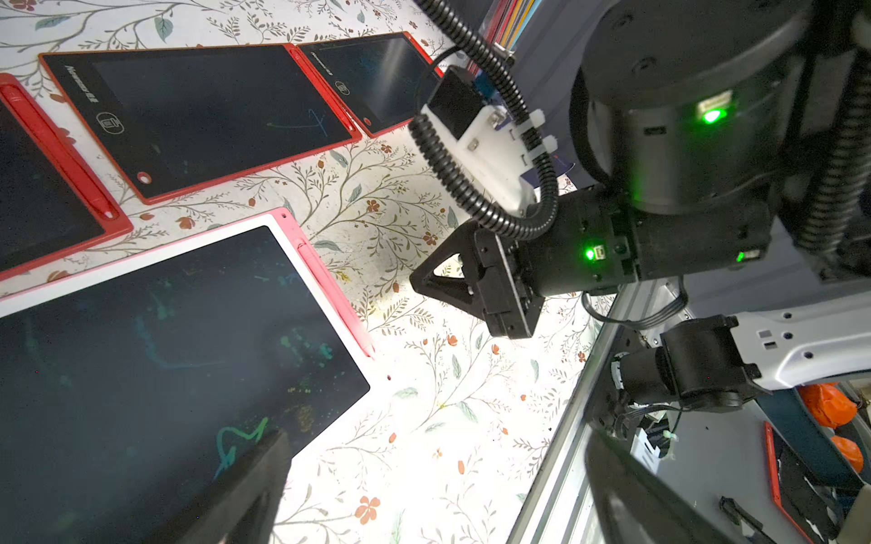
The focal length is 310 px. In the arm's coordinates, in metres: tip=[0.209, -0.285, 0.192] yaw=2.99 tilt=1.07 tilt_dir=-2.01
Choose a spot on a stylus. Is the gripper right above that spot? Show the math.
Stylus: at (107, 210)
Spot straight below the gripper: (329, 455)
Error right in the picture ≈ -0.183 m
Error up in the picture ≈ 0.144 m
Picture right, in the arm's axes = (cos(yaw), sin(yaw)) = (cos(2.99), sin(2.99)) = (-0.989, 0.151)
Picture up, in the arm's axes = (-sin(yaw), cos(yaw)) = (-0.151, -0.989)
Move = error right × picture right + error up × picture up = -0.183 × (-0.989, 0.151) + 0.144 × (-0.151, -0.989) = (0.159, -0.170) m
Target = tip + move = (0.209, -0.285) + (0.159, -0.170) = (0.368, -0.455) m
Distance to move = √(0.159² + (-0.170)²) = 0.233 m
Lined up (within 0.02 m)? 0.233 ≥ 0.02, so no
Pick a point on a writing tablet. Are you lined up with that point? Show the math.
Writing tablet: at (195, 118)
Spot straight below the gripper: (329, 455)
Error right in the picture ≈ -0.163 m
Error up in the picture ≈ 0.248 m
Picture right, in the arm's axes = (cos(yaw), sin(yaw)) = (cos(2.99), sin(2.99)) = (-0.989, 0.151)
Picture up, in the arm's axes = (-sin(yaw), cos(yaw)) = (-0.151, -0.989)
Move = error right × picture right + error up × picture up = -0.163 × (-0.989, 0.151) + 0.248 × (-0.151, -0.989) = (0.124, -0.270) m
Target = tip + move = (0.209, -0.285) + (0.124, -0.270) = (0.333, -0.555) m
Distance to move = √(0.124² + (-0.270)²) = 0.297 m
Lined up (within 0.02 m)? 0.297 ≥ 0.02, so no
